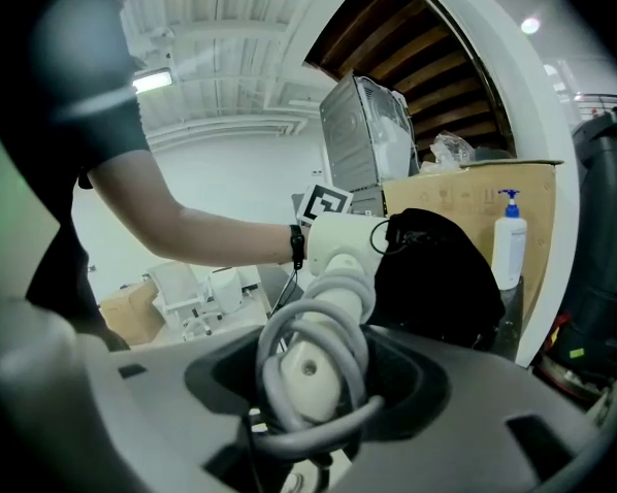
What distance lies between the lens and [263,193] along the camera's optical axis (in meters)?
2.426

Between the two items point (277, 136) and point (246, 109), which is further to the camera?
point (277, 136)

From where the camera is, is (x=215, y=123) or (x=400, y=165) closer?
(x=400, y=165)

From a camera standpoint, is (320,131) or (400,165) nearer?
(400,165)

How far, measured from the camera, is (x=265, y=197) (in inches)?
96.13

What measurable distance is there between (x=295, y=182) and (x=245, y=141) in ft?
3.597

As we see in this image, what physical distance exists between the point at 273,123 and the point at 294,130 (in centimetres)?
46.2

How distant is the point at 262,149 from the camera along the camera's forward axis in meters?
2.335

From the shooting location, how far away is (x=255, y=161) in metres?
2.317

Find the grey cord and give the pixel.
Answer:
(287, 343)

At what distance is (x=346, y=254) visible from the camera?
13.4cm

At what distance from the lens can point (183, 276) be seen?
134.9cm

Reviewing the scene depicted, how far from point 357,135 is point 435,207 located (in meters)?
0.802

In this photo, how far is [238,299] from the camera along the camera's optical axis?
1952 mm

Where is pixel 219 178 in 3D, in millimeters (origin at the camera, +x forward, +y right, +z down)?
(2137, -1383, -1049)

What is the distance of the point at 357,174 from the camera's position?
0.987m

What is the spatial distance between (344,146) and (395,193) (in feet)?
2.475

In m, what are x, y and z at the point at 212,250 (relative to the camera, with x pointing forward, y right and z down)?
(0.201, -0.136, 0.005)
